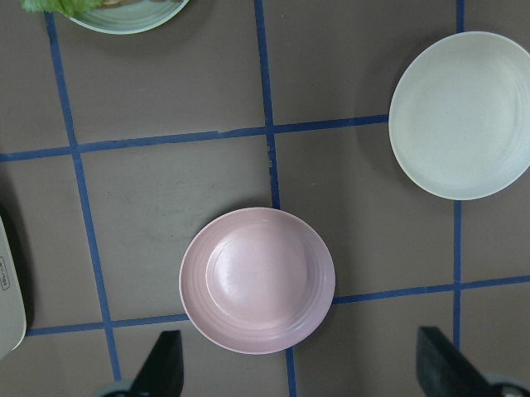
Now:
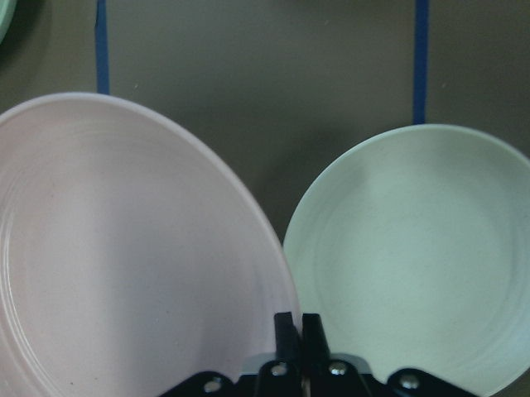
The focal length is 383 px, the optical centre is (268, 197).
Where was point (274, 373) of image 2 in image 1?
on the gripper
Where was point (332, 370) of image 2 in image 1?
on the gripper
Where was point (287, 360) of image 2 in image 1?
on the gripper
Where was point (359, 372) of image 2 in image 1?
on the gripper
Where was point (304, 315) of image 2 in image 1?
on the gripper
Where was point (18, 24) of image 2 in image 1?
out of view
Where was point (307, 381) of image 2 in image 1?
on the gripper
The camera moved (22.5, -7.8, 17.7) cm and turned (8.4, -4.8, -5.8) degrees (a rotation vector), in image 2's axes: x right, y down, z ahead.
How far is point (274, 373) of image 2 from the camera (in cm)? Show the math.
In image 1: it moves with the camera, so can't triangulate
Depth by eye ~ 11.2 cm
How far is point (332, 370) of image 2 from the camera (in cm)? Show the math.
In image 1: it moves with the camera, so can't triangulate
Depth by eye ~ 11.2 cm
